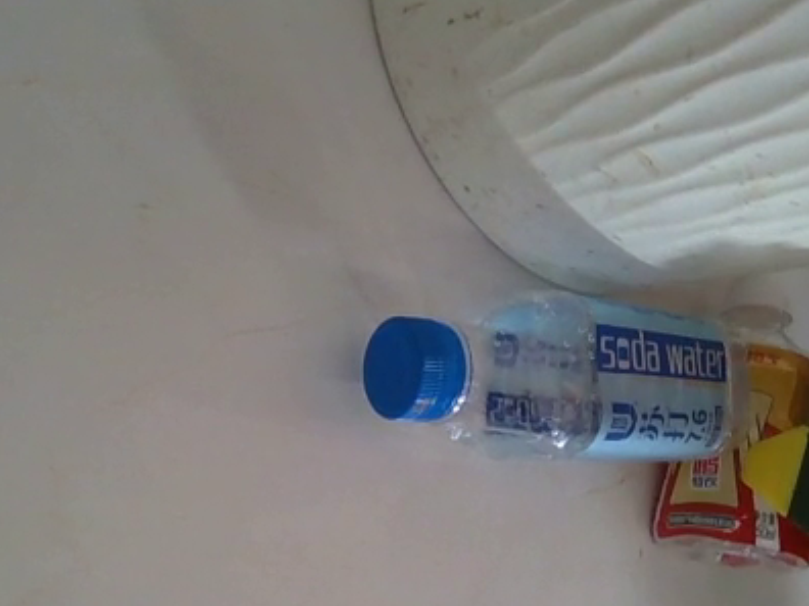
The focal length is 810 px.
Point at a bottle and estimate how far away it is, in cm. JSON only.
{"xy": [564, 376], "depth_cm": 25.6}
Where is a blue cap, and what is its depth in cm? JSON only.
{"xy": [413, 366], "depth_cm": 23.5}
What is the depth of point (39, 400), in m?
0.21
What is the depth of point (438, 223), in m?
0.29
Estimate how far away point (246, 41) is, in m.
0.25
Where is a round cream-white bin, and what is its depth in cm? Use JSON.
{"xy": [650, 92], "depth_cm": 21.7}
